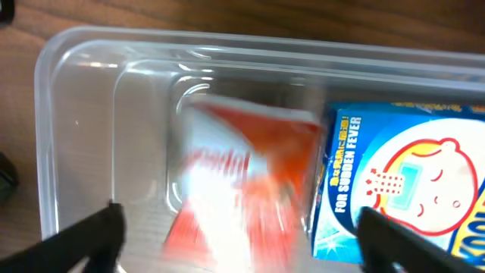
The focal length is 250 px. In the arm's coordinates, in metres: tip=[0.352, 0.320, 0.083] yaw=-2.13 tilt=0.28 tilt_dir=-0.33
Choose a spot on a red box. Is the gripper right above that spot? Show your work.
Red box: pixel (242, 182)
Going straight down, the gripper lands at: (246, 179)
Offset right in the image: about -0.002 m
Offset up in the image: about -0.002 m
Image right, in the arm's axes = (cos(yaw), sin(yaw)) = (cos(-2.13), sin(-2.13)) = (-0.531, -0.848)
Image up, in the arm's axes = (-sin(yaw), cos(yaw)) = (0.848, -0.531)
Move = offset right * image right + offset up * image up = -0.002 * (-0.531, -0.848) + (-0.002) * (0.848, -0.531) = (-0.001, 0.003) m
Goal = tip + move = (0.352, 0.320) + (-0.001, 0.003) = (0.351, 0.323) m
Length of the move = sqrt((-0.001)^2 + 0.003^2) = 0.003 m
Lined up (within 0.02 m)? 0.003 < 0.02, so yes
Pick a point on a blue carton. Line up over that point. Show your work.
Blue carton: pixel (410, 167)
Going straight down, the gripper lands at: (246, 179)
Offset right in the image: about 0.097 m
Offset up in the image: about 0.009 m
Image right, in the arm's axes = (cos(yaw), sin(yaw)) = (cos(-2.13), sin(-2.13)) = (-0.531, -0.848)
Image up, in the arm's axes = (-sin(yaw), cos(yaw)) = (0.848, -0.531)
Move = offset right * image right + offset up * image up = 0.097 * (-0.531, -0.848) + 0.009 * (0.848, -0.531) = (-0.044, -0.087) m
Goal = tip + move = (0.352, 0.320) + (-0.044, -0.087) = (0.308, 0.233) m
Length of the move = sqrt((-0.044)^2 + (-0.087)^2) = 0.097 m
Already lined up (within 0.02 m)? 0.097 >= 0.02, so no
